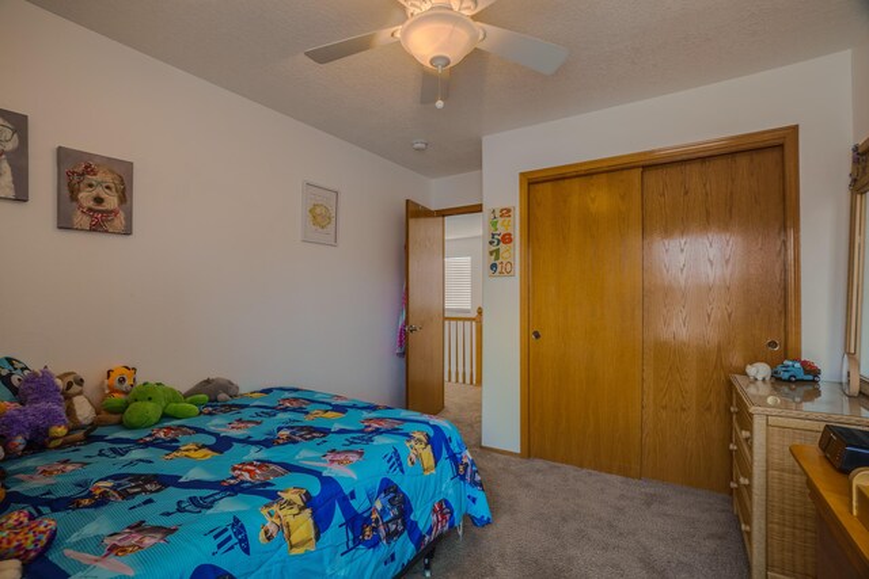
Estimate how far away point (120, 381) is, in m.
1.914
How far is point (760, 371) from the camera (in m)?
2.083
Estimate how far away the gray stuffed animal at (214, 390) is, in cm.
224.6
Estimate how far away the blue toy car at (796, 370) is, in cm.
202.1
